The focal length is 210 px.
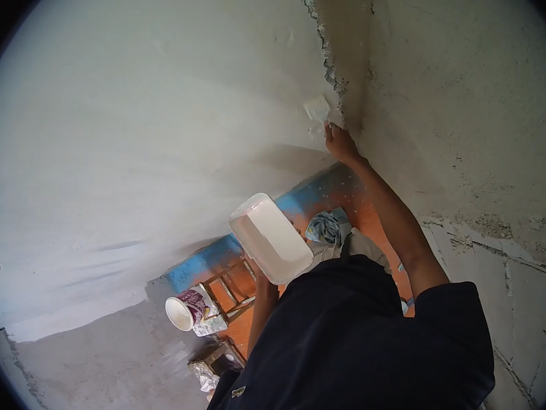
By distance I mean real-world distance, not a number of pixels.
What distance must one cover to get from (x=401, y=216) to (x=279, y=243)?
28.0cm

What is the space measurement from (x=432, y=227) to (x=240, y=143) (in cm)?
93.8

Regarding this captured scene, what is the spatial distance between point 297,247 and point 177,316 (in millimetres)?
884

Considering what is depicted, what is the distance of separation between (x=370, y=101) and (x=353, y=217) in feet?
3.013

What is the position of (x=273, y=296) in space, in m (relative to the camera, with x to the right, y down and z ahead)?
(-0.001, 0.217, 0.468)

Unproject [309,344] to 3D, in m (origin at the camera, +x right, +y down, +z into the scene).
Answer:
(0.052, 0.210, 0.263)

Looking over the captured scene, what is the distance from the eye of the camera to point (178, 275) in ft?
6.408

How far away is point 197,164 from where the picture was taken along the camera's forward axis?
1.720 ft

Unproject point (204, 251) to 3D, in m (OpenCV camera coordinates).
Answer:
(-0.641, 0.429, 1.853)

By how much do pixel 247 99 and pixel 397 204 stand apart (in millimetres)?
385

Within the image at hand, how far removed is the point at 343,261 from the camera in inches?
19.25

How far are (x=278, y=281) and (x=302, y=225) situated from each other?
1.109 m

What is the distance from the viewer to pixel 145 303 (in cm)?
161.5

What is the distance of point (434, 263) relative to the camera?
0.280 m

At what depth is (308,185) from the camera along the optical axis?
1.521m

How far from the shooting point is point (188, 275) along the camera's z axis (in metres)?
1.945

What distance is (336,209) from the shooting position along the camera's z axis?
57.17 inches

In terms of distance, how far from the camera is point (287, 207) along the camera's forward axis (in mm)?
1579
